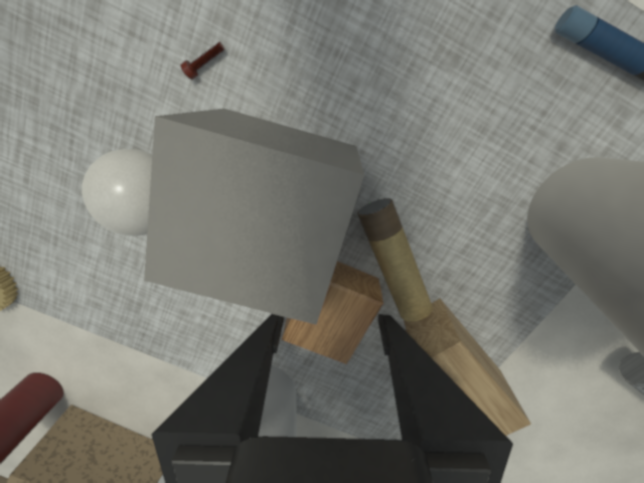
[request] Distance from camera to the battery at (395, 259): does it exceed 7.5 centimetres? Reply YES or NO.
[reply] YES
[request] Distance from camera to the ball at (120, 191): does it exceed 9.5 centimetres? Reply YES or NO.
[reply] YES
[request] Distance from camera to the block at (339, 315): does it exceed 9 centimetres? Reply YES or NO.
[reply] YES
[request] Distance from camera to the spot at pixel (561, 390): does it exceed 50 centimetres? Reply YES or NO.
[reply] NO
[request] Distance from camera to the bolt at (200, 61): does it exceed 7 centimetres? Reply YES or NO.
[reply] YES
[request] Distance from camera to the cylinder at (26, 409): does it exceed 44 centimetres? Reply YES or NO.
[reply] NO
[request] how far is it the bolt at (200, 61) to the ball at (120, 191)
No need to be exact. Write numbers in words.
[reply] Seven centimetres
